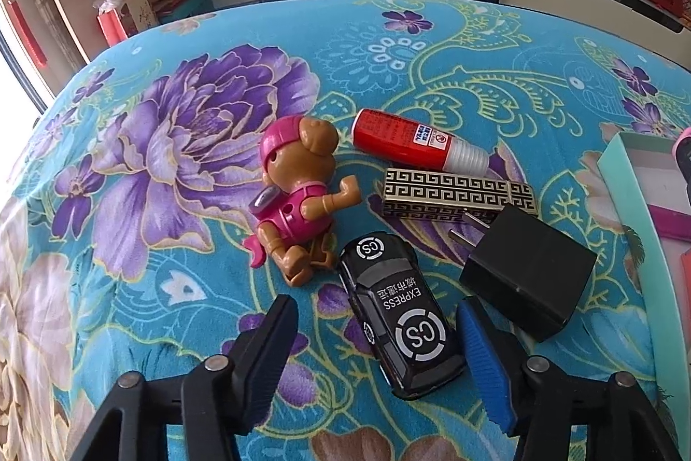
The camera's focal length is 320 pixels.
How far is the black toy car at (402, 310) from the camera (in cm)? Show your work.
True size ≈ 3.1 cm
Opposite edges: (362, 331), (433, 295)
Apparent size = sqrt((433 - 362)^2 + (331 - 295)^2) = 80 px
Distance from the camera = focal length * true size / apparent size = 320 * 3.1 / 80 = 12.4 cm
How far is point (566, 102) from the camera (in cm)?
20.3
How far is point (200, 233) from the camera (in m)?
0.152
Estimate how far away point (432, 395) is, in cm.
11.5
